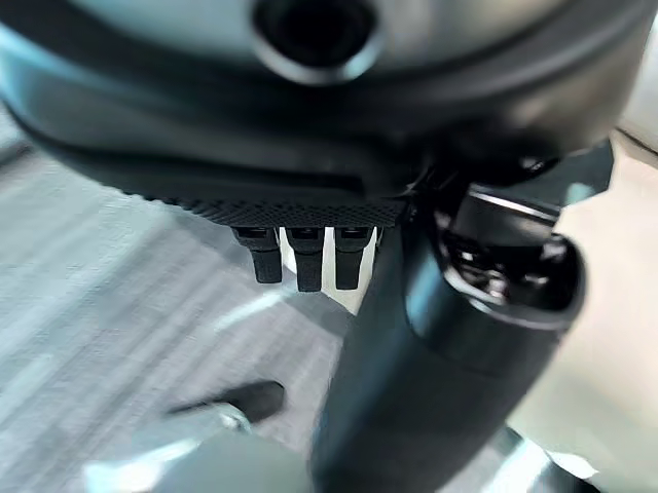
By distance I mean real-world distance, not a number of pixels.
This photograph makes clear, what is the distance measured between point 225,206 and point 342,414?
6.0 centimetres

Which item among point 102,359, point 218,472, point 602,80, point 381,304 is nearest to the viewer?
point 602,80

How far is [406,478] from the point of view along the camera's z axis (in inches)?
3.16

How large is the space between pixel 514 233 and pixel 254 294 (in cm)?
59.4

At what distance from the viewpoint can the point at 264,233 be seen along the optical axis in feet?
0.39

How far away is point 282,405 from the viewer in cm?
56.1

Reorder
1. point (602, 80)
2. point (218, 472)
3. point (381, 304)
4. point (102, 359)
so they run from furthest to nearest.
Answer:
point (102, 359)
point (218, 472)
point (381, 304)
point (602, 80)

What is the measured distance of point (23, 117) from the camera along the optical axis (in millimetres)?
47

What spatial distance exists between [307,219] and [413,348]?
4.3cm

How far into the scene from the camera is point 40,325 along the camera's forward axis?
50.9cm

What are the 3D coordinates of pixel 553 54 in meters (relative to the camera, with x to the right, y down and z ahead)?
(0.028, -0.028, 0.042)

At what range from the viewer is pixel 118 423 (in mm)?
497

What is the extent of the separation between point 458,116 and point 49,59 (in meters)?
0.06

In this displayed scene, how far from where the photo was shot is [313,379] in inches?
23.17

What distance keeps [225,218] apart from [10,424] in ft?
2.16

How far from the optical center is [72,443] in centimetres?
47.3

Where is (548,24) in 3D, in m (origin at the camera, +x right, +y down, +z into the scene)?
(0.027, -0.030, 0.040)

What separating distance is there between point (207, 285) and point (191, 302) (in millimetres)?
41

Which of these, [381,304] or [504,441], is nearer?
[381,304]

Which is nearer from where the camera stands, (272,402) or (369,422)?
(369,422)

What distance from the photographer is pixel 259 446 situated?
0.18 metres

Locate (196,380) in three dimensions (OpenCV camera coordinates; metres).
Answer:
(-0.256, 0.213, 0.543)

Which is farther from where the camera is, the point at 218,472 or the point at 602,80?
the point at 218,472
